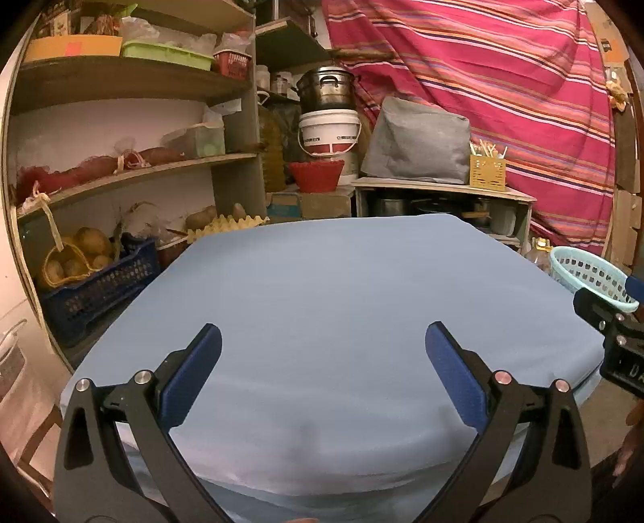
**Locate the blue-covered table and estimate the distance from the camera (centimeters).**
(342, 290), 34 cm

